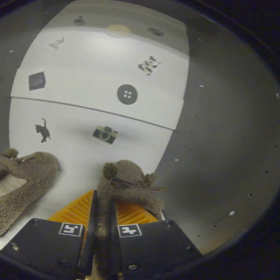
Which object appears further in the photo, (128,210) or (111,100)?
(111,100)

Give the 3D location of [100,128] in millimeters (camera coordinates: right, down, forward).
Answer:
(-67, -23, 207)

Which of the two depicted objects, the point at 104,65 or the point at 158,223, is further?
the point at 104,65

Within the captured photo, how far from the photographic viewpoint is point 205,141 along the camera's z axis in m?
0.18

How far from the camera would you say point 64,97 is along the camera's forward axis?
0.17 m

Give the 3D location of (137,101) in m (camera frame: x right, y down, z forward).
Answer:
(-0.002, -0.074, 0.209)

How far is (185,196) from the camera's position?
0.18 meters

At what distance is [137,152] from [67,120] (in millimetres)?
147

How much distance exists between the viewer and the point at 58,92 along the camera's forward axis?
6.35 inches

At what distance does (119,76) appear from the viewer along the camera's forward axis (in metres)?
0.18

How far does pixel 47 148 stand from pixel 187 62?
362 mm

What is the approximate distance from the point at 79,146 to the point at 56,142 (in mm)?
46

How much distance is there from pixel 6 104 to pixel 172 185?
0.36m

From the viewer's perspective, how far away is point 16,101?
13.5cm

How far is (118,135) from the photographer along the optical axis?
221 mm

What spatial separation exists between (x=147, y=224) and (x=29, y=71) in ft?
0.98

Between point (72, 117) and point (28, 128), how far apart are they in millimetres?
97

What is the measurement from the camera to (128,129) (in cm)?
22.1

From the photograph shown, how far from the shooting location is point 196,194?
0.540ft

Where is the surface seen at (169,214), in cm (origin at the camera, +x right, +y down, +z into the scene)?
(6.8, 15.7, 19.4)
